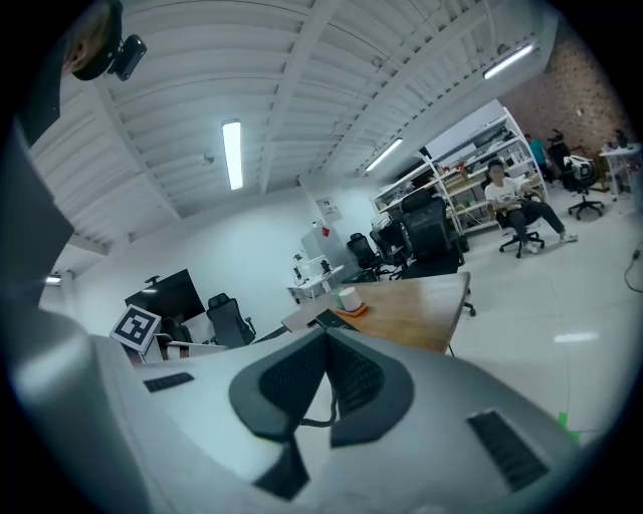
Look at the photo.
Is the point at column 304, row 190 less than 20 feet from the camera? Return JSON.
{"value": true}
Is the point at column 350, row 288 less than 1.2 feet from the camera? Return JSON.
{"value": false}
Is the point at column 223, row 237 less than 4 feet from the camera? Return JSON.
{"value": false}
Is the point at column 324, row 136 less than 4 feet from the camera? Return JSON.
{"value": false}
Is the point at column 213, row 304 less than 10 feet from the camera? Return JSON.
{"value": true}
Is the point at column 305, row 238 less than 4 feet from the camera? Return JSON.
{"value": false}
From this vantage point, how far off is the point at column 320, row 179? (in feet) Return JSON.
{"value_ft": 10.3}
